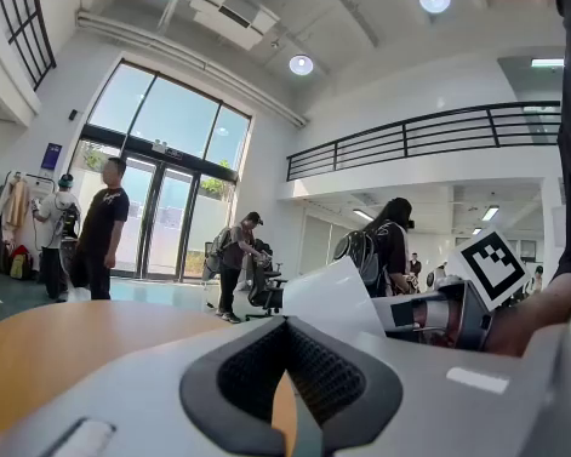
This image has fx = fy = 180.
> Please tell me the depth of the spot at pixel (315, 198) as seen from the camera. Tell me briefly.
Roughly 4.21 metres from the viewpoint.
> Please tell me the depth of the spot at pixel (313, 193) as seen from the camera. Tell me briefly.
Roughly 4.03 metres from the viewpoint.
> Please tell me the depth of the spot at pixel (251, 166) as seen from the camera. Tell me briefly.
Roughly 4.32 metres from the viewpoint.
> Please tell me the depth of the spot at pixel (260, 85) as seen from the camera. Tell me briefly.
Roughly 4.08 metres from the viewpoint.
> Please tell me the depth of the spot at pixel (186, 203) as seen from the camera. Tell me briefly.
Roughly 3.64 metres from the viewpoint.
